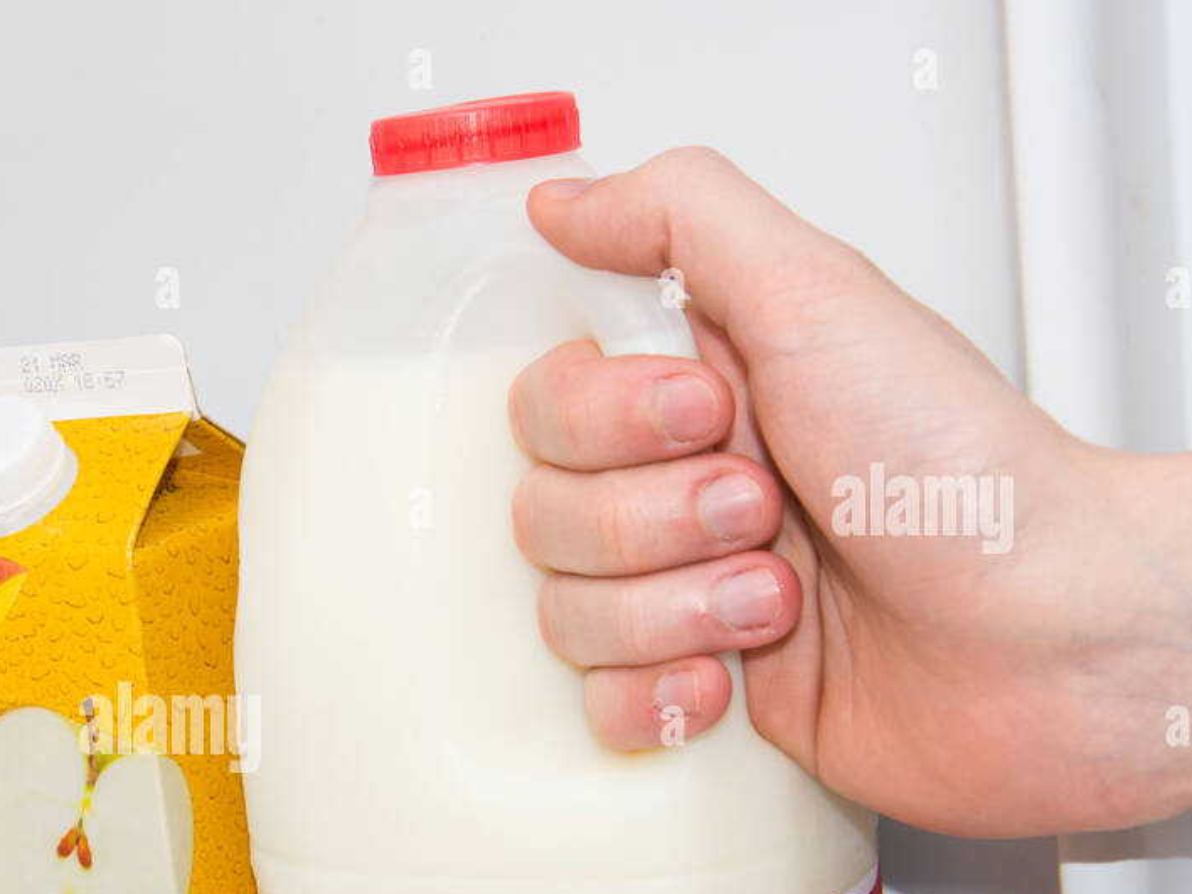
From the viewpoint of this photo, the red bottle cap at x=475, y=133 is 0.609 m away.
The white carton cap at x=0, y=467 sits 0.638 m from the camera.
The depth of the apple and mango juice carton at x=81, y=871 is 0.646 m.
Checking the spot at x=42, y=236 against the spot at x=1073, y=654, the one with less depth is the spot at x=1073, y=654.
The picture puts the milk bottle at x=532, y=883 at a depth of 0.601 m.
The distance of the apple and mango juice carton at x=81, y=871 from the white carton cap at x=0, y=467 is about 0.088 m.
